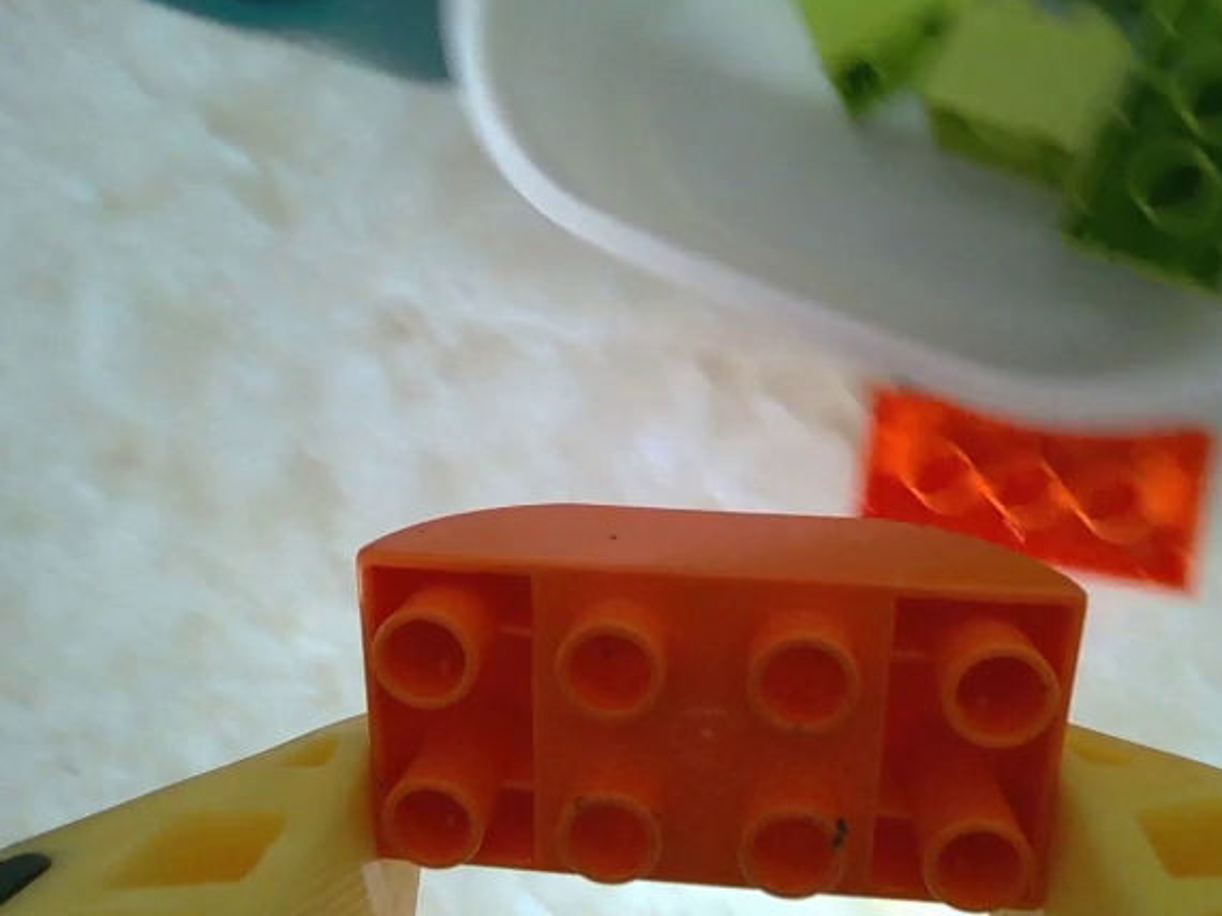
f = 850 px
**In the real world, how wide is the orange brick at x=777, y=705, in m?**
The breadth of the orange brick at x=777, y=705 is about 0.04 metres.

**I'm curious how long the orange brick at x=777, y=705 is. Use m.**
The length of the orange brick at x=777, y=705 is about 0.06 metres.

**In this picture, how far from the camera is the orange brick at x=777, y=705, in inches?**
The camera is separated from the orange brick at x=777, y=705 by 3 inches.

